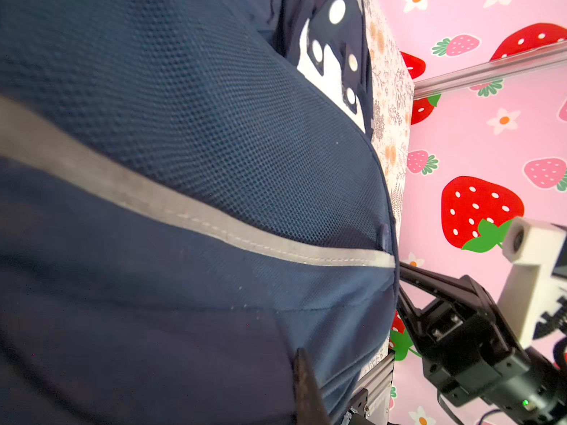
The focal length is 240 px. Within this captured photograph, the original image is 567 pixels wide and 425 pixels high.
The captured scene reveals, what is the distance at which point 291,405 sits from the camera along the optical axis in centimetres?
7.8

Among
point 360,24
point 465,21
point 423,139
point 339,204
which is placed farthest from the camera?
point 423,139

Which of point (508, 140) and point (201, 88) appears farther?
point (508, 140)

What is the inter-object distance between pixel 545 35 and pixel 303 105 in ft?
2.512

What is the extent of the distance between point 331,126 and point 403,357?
0.749 meters

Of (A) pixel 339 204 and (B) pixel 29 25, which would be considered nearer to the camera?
(B) pixel 29 25

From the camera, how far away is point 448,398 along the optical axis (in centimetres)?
17.9

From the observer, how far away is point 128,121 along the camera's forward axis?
2.43 inches

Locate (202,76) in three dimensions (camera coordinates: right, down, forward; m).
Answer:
(-0.025, -0.039, 0.077)

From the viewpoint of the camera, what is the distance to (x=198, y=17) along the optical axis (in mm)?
79

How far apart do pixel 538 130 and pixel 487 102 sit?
0.131 m

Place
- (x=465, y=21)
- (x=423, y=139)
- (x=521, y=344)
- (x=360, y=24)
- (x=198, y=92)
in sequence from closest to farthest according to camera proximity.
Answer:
(x=198, y=92) → (x=521, y=344) → (x=360, y=24) → (x=465, y=21) → (x=423, y=139)

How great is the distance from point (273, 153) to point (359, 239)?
0.089 meters

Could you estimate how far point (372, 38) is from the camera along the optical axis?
1.538 feet

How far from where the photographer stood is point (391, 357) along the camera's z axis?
656mm

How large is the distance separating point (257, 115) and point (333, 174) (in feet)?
0.203

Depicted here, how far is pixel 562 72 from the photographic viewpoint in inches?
21.70

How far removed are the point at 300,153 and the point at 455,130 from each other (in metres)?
0.752

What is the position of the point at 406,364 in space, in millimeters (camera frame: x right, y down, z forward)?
(348, 402, 661)

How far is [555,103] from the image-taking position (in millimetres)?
549

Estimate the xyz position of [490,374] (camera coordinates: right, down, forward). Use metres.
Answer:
(0.148, 0.108, 0.165)

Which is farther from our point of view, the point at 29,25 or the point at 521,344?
the point at 521,344

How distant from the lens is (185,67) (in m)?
0.074
